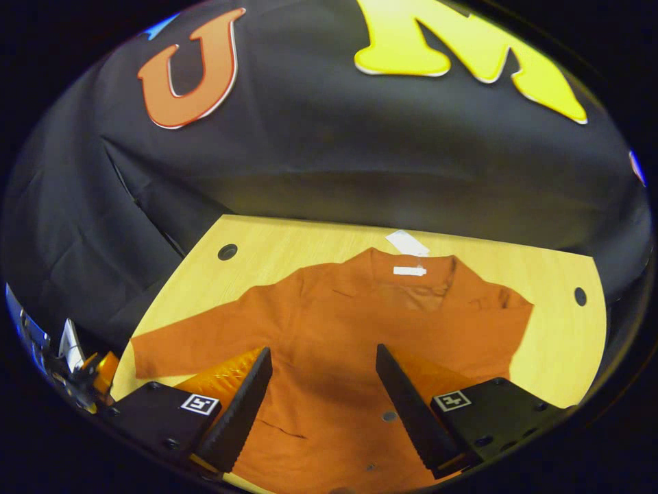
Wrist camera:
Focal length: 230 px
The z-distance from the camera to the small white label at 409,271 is 381 mm.
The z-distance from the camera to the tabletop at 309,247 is 482 mm.
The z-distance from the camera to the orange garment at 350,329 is 311 mm.
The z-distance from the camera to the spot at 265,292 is 387 mm.
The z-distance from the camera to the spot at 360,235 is 484 mm.
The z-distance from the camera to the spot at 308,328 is 323 mm.
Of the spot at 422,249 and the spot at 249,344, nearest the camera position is the spot at 249,344.
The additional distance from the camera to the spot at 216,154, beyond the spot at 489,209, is 52 mm.
